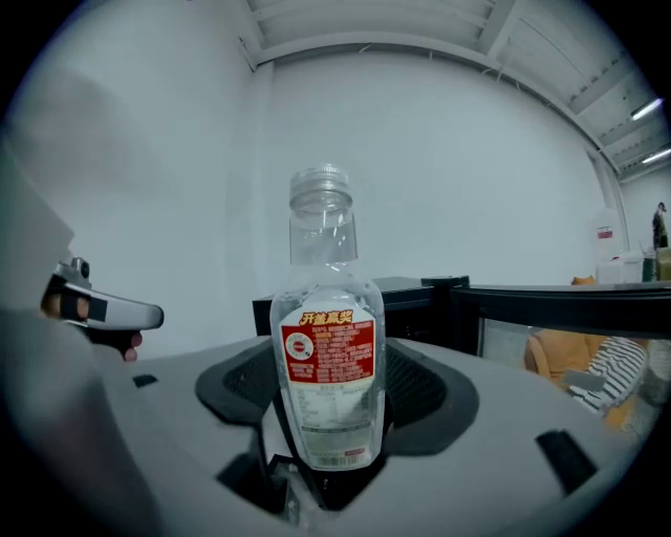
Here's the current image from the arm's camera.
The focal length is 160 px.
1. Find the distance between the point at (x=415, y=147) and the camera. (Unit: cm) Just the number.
58.7
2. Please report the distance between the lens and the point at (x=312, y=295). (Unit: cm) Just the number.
6.9
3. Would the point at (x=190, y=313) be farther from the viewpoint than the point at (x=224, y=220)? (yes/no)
No
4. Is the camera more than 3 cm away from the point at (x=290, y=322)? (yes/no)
Yes
